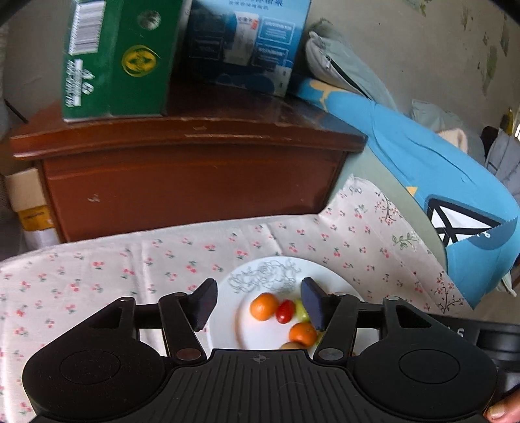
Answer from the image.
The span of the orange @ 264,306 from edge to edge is 3cm.
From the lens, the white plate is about 24cm away.
